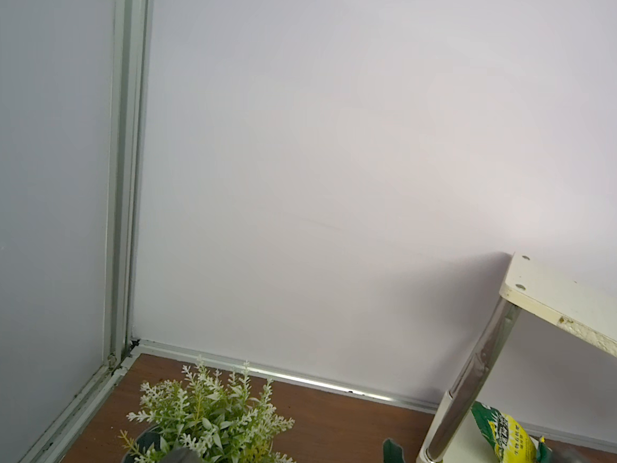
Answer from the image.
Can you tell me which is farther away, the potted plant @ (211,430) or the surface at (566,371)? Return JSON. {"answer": "surface at (566,371)"}
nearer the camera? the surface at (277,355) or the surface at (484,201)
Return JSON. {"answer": "surface at (484,201)"}
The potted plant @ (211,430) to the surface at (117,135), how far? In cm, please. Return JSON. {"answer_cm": 39.1}
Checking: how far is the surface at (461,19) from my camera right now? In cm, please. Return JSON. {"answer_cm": 46.4}
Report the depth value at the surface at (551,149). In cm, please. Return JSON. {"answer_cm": 49.8}
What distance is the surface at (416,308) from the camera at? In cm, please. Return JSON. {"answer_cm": 61.1}
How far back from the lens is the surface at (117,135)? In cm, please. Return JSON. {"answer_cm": 54.2}
